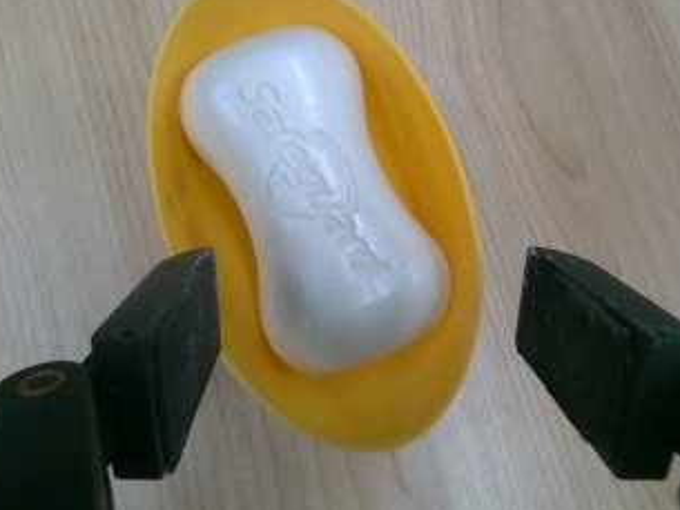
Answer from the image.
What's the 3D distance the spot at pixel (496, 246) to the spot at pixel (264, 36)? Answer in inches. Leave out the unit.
4.2
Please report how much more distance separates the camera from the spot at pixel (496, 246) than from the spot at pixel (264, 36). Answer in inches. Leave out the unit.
1.9
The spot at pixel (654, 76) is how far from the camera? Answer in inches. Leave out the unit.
7.5
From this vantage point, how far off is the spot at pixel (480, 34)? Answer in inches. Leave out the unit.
7.5
